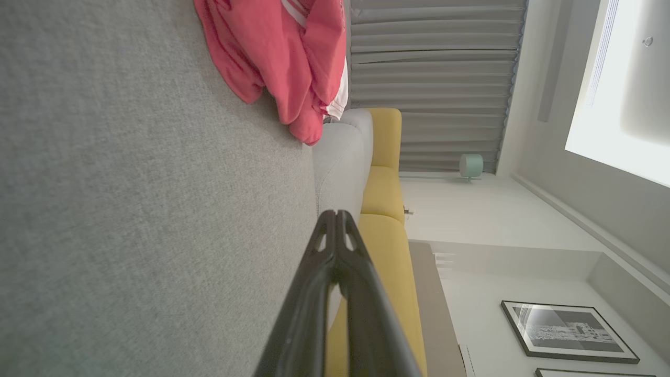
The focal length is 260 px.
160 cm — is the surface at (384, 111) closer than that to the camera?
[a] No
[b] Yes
[a]
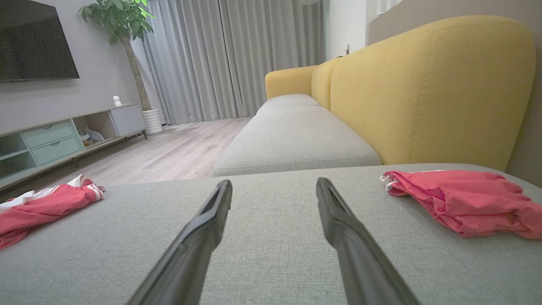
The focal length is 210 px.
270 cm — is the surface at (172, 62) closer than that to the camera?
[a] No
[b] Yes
[a]
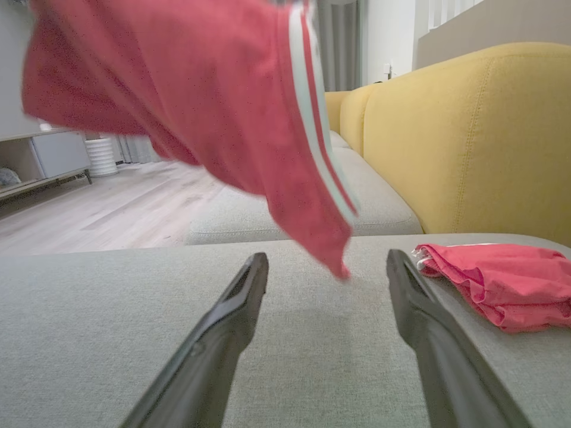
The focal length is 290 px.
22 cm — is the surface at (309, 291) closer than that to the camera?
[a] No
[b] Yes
[a]
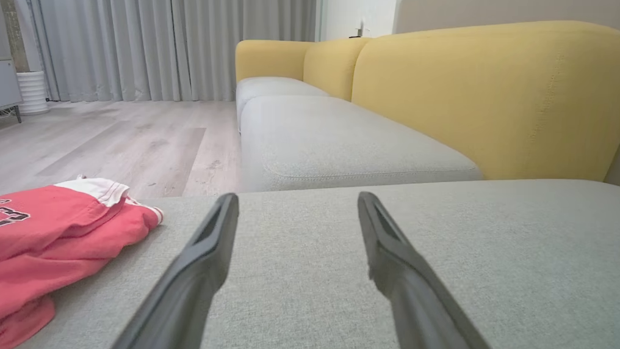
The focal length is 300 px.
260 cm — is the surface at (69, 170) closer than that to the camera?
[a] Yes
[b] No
[a]
